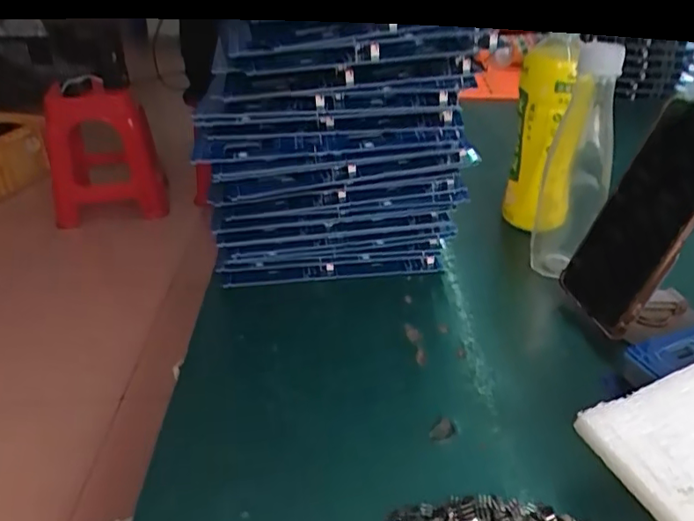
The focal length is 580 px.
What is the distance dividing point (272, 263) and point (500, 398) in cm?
22.5

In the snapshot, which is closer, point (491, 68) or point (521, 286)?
point (521, 286)

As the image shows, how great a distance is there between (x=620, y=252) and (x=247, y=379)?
0.378m

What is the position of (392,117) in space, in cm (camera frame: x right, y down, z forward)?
(3.3, -10.4, 41.8)

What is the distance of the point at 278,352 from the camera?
1.380 feet

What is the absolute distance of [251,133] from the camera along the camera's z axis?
1.480ft

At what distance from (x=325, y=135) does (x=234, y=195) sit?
8.2cm

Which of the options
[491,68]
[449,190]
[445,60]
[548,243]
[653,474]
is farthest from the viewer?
[491,68]

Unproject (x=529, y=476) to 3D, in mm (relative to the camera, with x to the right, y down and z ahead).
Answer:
(110, 129, 340)

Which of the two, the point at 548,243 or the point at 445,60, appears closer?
the point at 445,60

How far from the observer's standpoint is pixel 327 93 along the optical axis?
1.305ft

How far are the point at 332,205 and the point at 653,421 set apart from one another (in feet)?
0.881

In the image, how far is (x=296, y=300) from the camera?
0.483 meters

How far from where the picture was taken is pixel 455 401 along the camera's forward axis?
37.3cm

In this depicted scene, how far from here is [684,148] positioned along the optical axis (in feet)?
1.645

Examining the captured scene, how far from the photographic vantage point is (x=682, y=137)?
493 millimetres

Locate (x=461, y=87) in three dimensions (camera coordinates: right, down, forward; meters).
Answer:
(0.081, -0.122, 0.403)

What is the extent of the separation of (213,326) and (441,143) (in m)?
0.226

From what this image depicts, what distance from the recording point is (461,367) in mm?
399

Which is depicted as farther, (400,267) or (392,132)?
(400,267)

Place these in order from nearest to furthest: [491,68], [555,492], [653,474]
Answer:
[653,474] < [555,492] < [491,68]

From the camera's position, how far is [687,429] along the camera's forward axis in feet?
0.937

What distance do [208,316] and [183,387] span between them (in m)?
0.080
